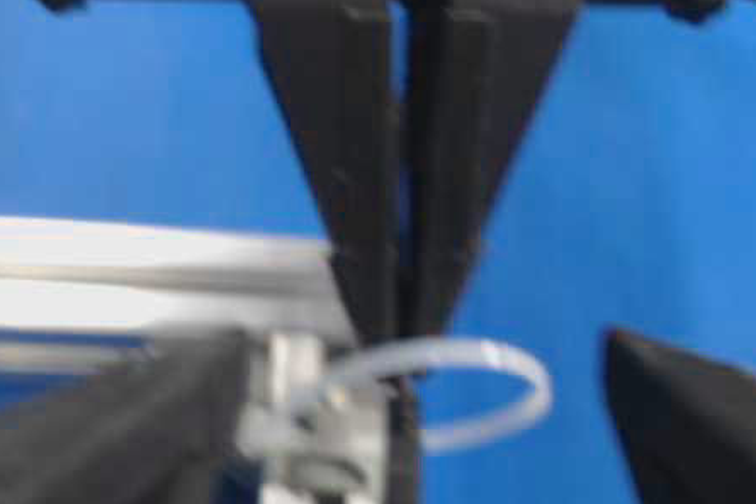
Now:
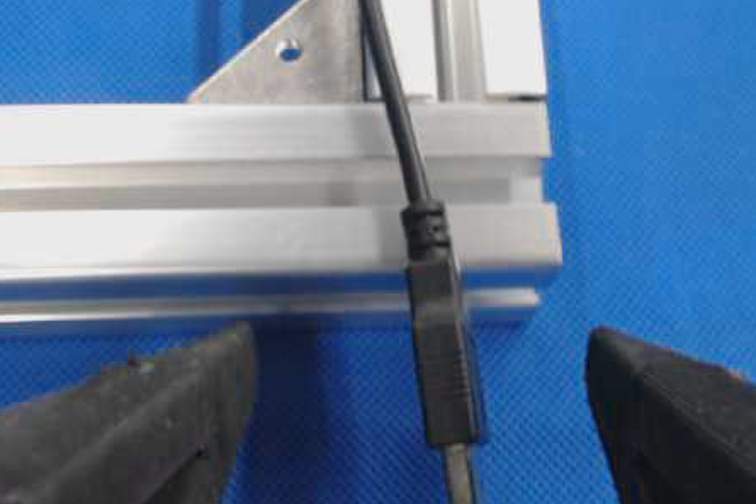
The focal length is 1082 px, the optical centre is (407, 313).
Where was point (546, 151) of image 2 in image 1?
out of view
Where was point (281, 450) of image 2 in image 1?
out of view
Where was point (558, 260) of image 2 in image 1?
out of view
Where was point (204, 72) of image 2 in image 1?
out of view
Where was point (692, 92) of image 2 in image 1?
out of view
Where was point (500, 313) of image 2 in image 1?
out of view
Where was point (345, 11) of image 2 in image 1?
out of view
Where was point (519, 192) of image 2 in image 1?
out of view
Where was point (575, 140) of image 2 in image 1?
out of view
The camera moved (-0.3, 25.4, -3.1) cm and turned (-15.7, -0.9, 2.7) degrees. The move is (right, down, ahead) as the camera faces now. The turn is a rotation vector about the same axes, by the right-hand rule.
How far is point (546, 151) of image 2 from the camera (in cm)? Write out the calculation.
Match in image 1: out of view, so can't triangulate
Depth ≈ 18.6 cm
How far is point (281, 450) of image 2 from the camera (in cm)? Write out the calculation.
Match in image 1: out of view, so can't triangulate
Depth ≈ 18.7 cm
